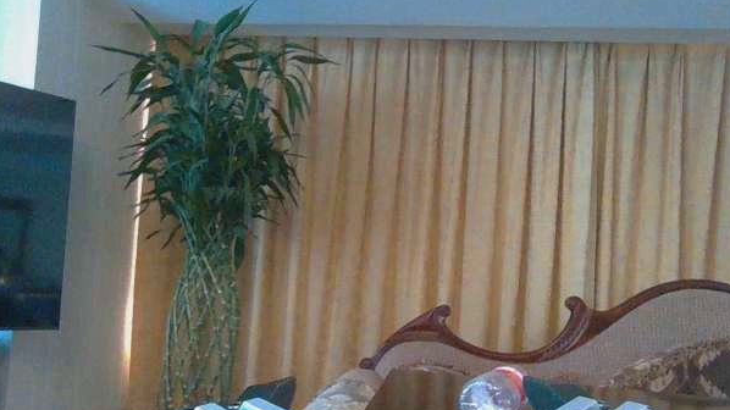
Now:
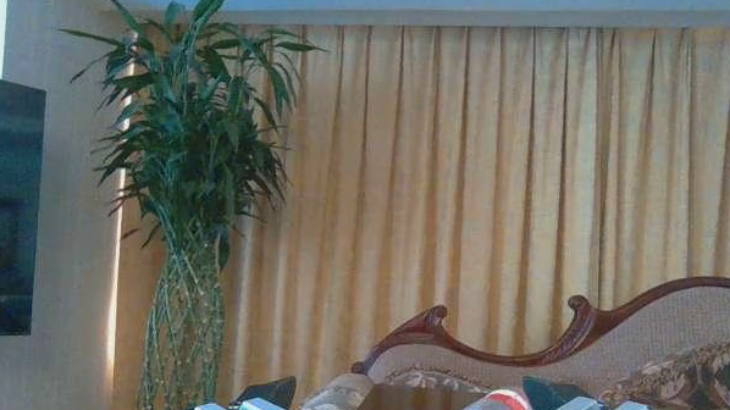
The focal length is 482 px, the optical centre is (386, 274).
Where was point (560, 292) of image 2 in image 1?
[558, 293]
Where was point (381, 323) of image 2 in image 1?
[387, 322]
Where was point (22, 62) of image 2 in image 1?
[53, 73]
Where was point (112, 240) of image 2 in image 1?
[134, 242]
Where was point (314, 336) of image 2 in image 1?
[322, 334]
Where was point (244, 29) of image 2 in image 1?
[257, 42]
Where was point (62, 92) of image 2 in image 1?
[90, 101]
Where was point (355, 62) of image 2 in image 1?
[364, 73]
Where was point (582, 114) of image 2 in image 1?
[580, 124]
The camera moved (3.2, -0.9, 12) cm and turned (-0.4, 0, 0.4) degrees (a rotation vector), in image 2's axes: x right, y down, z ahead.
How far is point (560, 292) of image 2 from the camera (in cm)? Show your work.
In image 1: (558, 293)
Lens distortion: small
Corrected for the turn = (558, 293) rotated by (0.4, 0, -0.4) degrees = (558, 288)
Disparity in y = 288 - 292 = -4 px, too small to triangulate
Depth by eye ≈ 240.3 cm
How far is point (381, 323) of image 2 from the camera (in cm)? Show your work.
In image 1: (387, 322)
Lens distortion: small
Corrected for the turn = (387, 322) rotated by (0.4, 0, -0.4) degrees = (387, 319)
Disparity in x = 387 - 381 = 6 px, too small to triangulate
Depth by eye ≈ 253.9 cm
